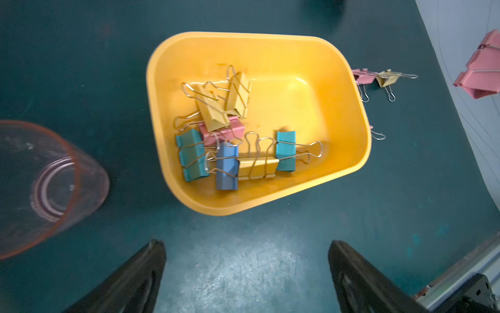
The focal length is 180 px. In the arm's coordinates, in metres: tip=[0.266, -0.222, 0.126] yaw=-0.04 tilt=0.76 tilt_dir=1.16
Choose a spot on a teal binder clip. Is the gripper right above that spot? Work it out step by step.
Teal binder clip: at (190, 142)
Spot straight below the gripper: (214, 221)
Gap right in the picture: about -0.033 m
Gap up in the picture: about 0.080 m
Picture right, in the arm's axes = (cos(yaw), sin(yaw)) = (cos(-0.04), sin(-0.04)) = (0.999, -0.040)
Picture up, in the arm's axes = (-sin(yaw), cos(yaw)) = (0.040, 0.999)
Move = gap right * picture right + gap up * picture up = -0.033 * (0.999, -0.040) + 0.080 * (0.040, 0.999) = (-0.030, 0.081) m
Target = tip + move = (0.266, -0.222) + (-0.030, 0.081) = (0.236, -0.141) m
Distance to move = sqrt((-0.030)^2 + 0.081^2) = 0.086 m
Lined up (within 0.02 m)? 0.086 >= 0.02, so no
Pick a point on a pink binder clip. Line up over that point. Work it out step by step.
Pink binder clip: at (233, 132)
Spot straight below the gripper: (214, 221)
Gap right in the picture: about 0.014 m
Gap up in the picture: about 0.095 m
Picture right, in the arm's axes = (cos(yaw), sin(yaw)) = (cos(-0.04), sin(-0.04)) = (0.999, -0.040)
Picture up, in the arm's axes = (-sin(yaw), cos(yaw)) = (0.040, 0.999)
Move = gap right * picture right + gap up * picture up = 0.014 * (0.999, -0.040) + 0.095 * (0.040, 0.999) = (0.018, 0.094) m
Target = tip + move = (0.266, -0.222) + (0.018, 0.094) = (0.284, -0.128) m
Distance to move = sqrt(0.018^2 + 0.094^2) = 0.096 m
Lined up before the move (within 0.02 m)? 0.096 >= 0.02, so no
